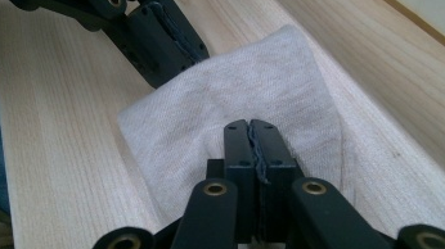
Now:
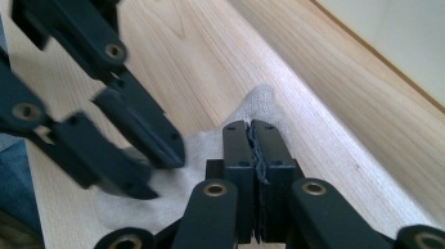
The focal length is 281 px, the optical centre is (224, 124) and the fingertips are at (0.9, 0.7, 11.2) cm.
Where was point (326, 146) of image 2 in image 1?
[357, 130]
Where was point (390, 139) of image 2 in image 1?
[437, 122]
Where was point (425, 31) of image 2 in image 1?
out of view
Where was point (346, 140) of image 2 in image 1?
[382, 123]
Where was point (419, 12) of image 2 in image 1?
out of view
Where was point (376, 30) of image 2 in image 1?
out of view
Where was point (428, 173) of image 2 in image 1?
out of view
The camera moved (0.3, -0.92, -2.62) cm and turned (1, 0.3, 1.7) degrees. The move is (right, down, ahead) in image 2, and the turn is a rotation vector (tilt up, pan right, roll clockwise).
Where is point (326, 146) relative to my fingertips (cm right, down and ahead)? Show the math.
In image 1: (357, 130)
Lens distortion: small
With the camera's turn undone = (357, 130) rotated by (-1, -0.3, -1.7) degrees = (355, 131)
Shift in x = 355 − 326 = 29 px
Pixels from centre = 355 − 224 = 131 px
Depth = (focal length × move right − pixels from centre × move ahead) ÷ shift = (281 × 0.3 − 131 × (-2.62)) ÷ 29 = (84.3 − (-343.22)) ÷ 29 = 427.52 ÷ 29 = 14.7 cm
Right of the camera = (x − centre x) × depth ÷ focal length = (326 − 224) × 14.7 ÷ 281 = 5.3 cm
Down from the camera = (y − centre y) × depth ÷ focal length = (146 − 124) × 14.7 ÷ 281 = 1.2 cm
From the fingertips = (right, down, depth) − fingertips = (5.3, 1.2, 14.7) − (0.9, 0.7, 11.2) = (4.4, 0.5, 3.5) cm
Is that point where the fingertips would close? no
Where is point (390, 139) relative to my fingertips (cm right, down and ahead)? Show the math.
In image 1: (437, 122)
Lens distortion: small
With the camera's turn undone = (437, 122) rotated by (-1, -0.3, -1.7) degrees = (435, 121)
Shift in x = 435 − 390 = 45 px
Pixels from centre = 435 − 224 = 211 px
Depth = (focal length × move right − pixels from centre × move ahead) ÷ shift = (281 × 0.3 − 211 × (-2.62)) ÷ 45 = (84.3 − (-552.82)) ÷ 45 = 637.12 ÷ 45 = 14.2 cm
Right of the camera = (x − centre x) × depth ÷ focal length = (390 − 224) × 14.2 ÷ 281 = 8.4 cm
Down from the camera = (y − centre y) × depth ÷ focal length = (139 − 124) × 14.2 ÷ 281 = 0.8 cm
From the fingertips = (right, down, depth) − fingertips = (8.4, 0.8, 14.2) − (0.9, 0.7, 11.2) = (7.5, 0.1, 3.0) cm
Is that point where the fingertips would close? no
